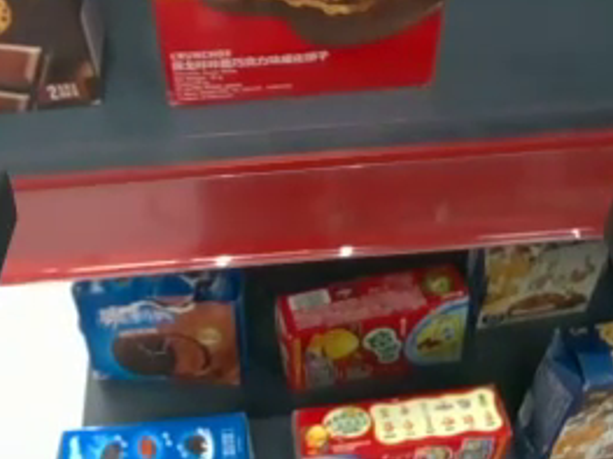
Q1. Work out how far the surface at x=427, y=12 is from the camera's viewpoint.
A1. 0.255 metres

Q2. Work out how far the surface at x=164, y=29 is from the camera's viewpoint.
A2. 0.255 metres

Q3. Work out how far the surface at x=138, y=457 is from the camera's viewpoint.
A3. 0.505 metres

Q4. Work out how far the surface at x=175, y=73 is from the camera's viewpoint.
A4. 0.268 metres

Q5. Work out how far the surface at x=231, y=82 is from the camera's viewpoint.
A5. 0.271 metres

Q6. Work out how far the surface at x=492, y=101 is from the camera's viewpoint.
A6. 0.272 metres

